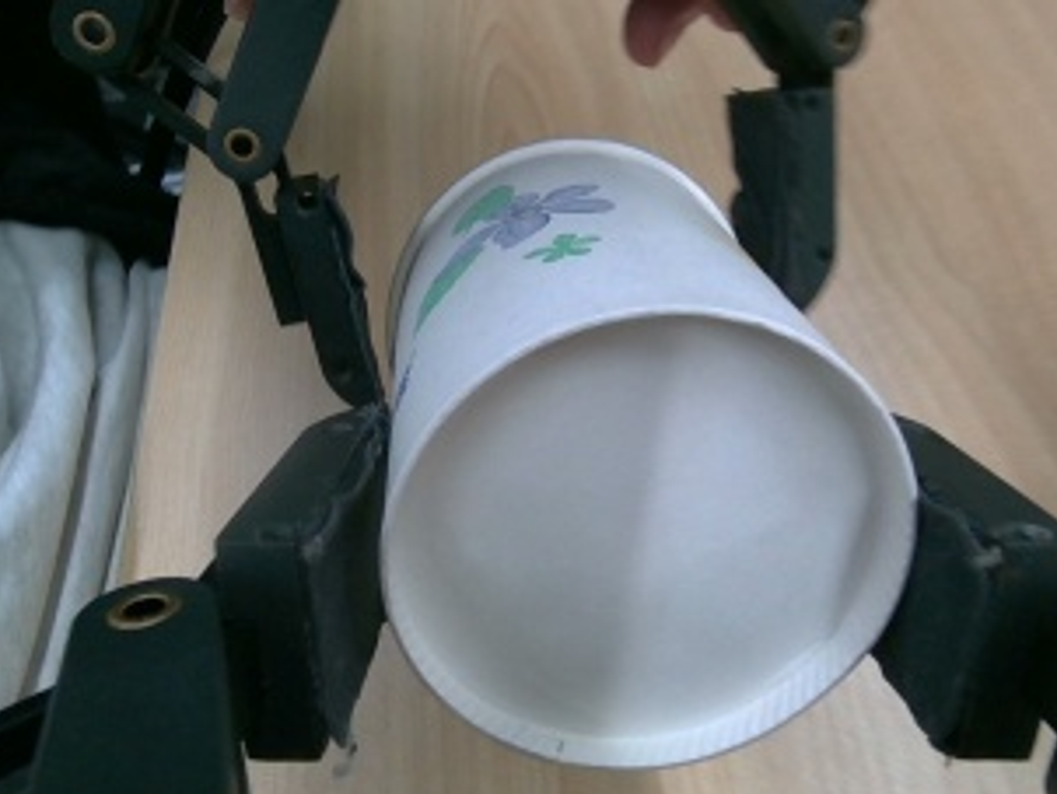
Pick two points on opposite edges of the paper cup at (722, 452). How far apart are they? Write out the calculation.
Physical span ~ 4.9 cm
Opposite edges: (393, 452), (904, 452)
Apparent span = 904 - 393 = 511 px
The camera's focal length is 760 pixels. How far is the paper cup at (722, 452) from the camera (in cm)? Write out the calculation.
Depth = focal length * physical span / apparent span = 760 * 4.9 / 511 = 7.3 cm
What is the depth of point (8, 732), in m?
0.066
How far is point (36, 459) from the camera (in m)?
0.210
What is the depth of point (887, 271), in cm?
23.5
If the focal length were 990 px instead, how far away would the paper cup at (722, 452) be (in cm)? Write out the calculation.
Depth = focal length * physical span / apparent span = 990 * 4.9 / 511 = 9.5 cm
